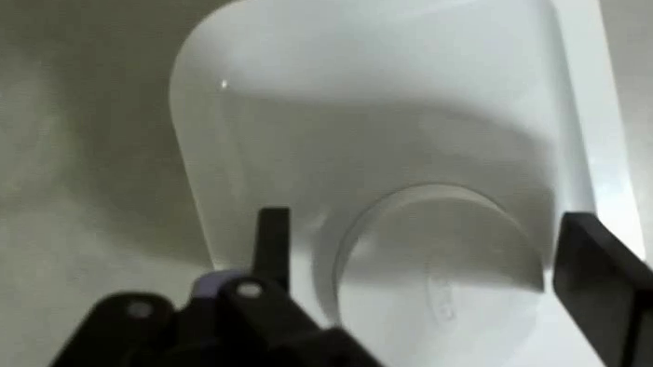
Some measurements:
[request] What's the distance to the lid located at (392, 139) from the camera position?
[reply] The depth is 175 mm.
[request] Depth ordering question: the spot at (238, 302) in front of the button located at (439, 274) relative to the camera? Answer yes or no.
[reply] Yes.
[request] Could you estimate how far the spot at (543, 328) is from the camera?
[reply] Depth: 187 mm.
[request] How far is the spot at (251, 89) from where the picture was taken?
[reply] I'd say 167 mm.
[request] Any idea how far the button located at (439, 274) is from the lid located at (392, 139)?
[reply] It's about 37 mm.
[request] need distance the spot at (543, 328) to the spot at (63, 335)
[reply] The distance is about 257 mm.
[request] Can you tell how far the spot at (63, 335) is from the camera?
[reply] I'd say 351 mm.
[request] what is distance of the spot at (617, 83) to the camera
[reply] The camera is 332 mm from the spot at (617, 83).
